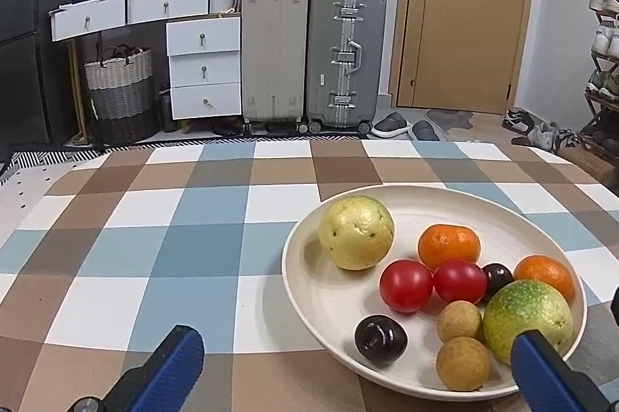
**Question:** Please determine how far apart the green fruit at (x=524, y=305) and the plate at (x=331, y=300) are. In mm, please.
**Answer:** 132 mm

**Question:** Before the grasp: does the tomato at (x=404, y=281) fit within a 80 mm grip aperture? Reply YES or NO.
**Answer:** YES

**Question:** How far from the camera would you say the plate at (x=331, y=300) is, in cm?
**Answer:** 25.9 cm

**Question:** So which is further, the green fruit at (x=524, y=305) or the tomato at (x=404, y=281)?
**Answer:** the tomato

